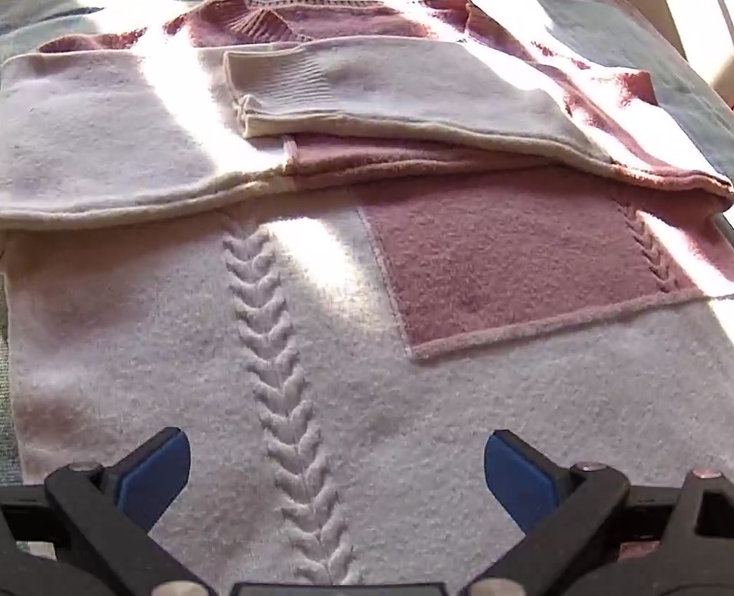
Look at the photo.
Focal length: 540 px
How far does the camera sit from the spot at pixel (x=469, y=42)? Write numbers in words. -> thirty-six centimetres
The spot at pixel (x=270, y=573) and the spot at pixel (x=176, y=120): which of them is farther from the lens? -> the spot at pixel (x=176, y=120)
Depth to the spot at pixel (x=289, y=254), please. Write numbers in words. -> twenty-two centimetres
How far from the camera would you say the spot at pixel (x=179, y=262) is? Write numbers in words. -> twenty-one centimetres
